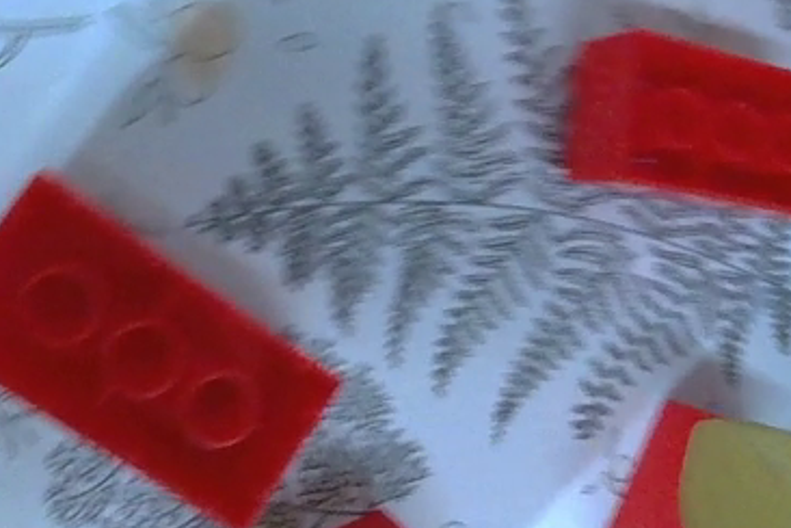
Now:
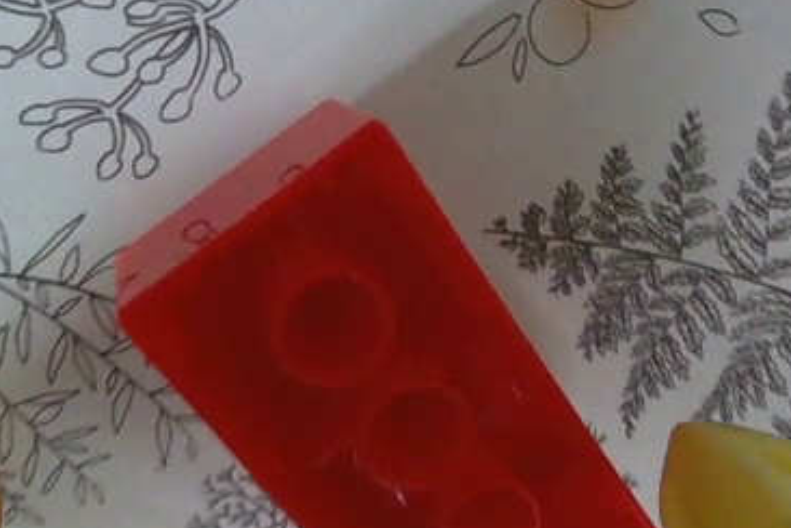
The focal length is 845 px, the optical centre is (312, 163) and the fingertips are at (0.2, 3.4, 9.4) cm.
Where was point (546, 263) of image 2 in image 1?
[239, 234]
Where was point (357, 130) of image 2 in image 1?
[32, 182]
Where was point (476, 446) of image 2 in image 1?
[189, 353]
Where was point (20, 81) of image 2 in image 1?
out of view
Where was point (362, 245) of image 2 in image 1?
[62, 247]
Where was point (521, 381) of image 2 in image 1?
[203, 301]
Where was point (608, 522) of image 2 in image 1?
[299, 378]
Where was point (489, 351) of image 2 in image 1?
[173, 288]
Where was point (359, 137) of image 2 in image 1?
[33, 185]
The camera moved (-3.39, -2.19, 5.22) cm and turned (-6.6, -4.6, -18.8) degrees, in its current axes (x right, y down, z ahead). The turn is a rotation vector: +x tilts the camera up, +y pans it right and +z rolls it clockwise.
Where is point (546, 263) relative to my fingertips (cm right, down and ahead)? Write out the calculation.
Same point in image 1: (239, 234)
Lens distortion: small
With the camera's turn undone = (239, 234) rotated by (6.6, 4.6, 18.8) degrees = (303, 122)
Disparity in x = 303 - 546 = -243 px
Pixels from centre = 303 - 312 = -9 px
Depth = (focal length * move right - pixels from centre * move ahead) / disparity = (845 * (-3.39) - (-9) * 5.22) / (-243) = (-2864.55 - (-46.98)) / (-243) = -2817.57 / (-243) = 11.6 cm
Right of the camera = (x - centre x) * depth / focal length = (546 - 312) * 11.6 / 845 = 3.2 cm
Down from the camera = (y - centre y) * depth / focal length = (263 - 163) * 11.6 / 845 = 1.4 cm
Offset = (right, down, depth) - fingertips = (3.2, 1.4, 11.6) - (0.2, 3.4, 9.4) = (3.0, -2.0, 2.2) cm
Between the fingers? no
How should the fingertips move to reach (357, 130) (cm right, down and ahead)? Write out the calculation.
Same point in image 1: (32, 182)
Lens distortion: small
With the camera's turn undone = (32, 182) rotated by (6.6, 4.6, 18.8) degrees = (126, 7)
Disparity in x = 126 - 357 = -231 px
Pixels from centre = 126 - 312 = -186 px
Depth = (focal length * move right - pixels from centre * move ahead) / disparity = (845 * (-3.39) - (-186) * 5.22) / (-231) = (-2864.55 - (-970.92)) / (-231) = -1893.63 / (-231) = 8.2 cm
Right of the camera = (x - centre x) * depth / focal length = (357 - 312) * 8.2 / 845 = 0.4 cm
Down from the camera = (y - centre y) * depth / focal length = (130 - 163) * 8.2 / 845 = -0.3 cm
Offset = (right, down, depth) - fingertips = (0.4, -0.3, 8.2) - (0.2, 3.4, 9.4) = (0.2, -3.7, -1.2) cm
Between the fingers? no
